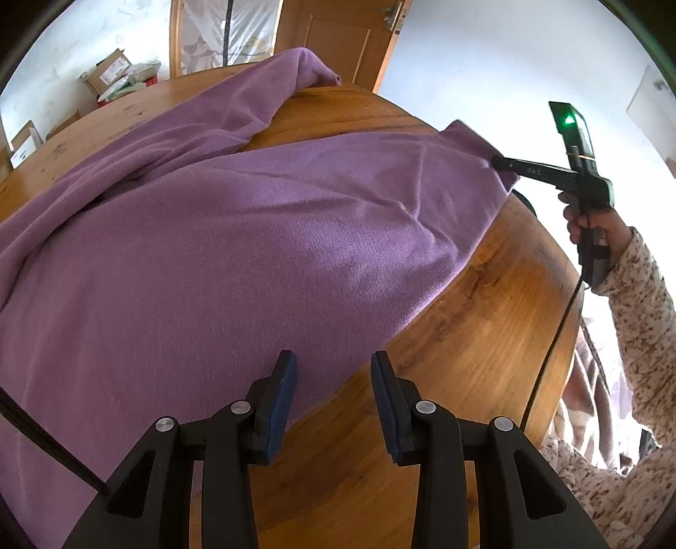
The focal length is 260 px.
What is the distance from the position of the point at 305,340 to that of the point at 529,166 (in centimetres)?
31.0

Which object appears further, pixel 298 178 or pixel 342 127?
pixel 342 127

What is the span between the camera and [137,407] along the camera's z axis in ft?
0.32

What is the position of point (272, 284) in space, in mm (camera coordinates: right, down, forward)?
(-37, -4, 147)

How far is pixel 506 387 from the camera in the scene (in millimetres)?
150

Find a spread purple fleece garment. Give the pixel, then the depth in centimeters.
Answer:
[211,254], 14.6 centimeters

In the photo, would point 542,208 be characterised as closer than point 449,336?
No

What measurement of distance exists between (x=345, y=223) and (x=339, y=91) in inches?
12.92

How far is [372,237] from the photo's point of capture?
0.584 ft

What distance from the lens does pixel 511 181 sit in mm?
285

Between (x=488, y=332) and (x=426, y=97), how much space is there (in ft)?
4.73

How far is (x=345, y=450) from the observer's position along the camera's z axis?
0.12 m

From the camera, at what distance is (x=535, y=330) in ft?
0.59

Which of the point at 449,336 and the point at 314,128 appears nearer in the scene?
the point at 449,336

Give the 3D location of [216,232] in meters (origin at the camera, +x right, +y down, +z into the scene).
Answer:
(-0.077, -0.038, 0.154)

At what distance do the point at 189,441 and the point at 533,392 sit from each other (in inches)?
8.74

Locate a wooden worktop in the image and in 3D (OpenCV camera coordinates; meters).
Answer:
(465,338), at (0.088, 0.033, 0.162)

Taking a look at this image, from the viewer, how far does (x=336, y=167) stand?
0.708 feet

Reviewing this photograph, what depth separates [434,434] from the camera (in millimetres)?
65
